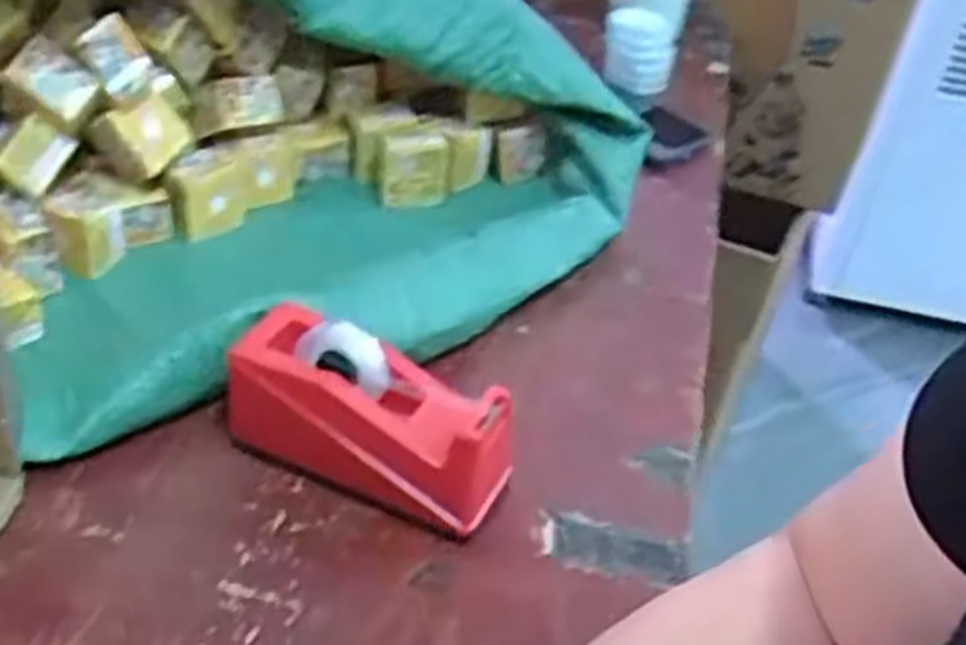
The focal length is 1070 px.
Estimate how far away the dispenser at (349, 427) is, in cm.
56.8
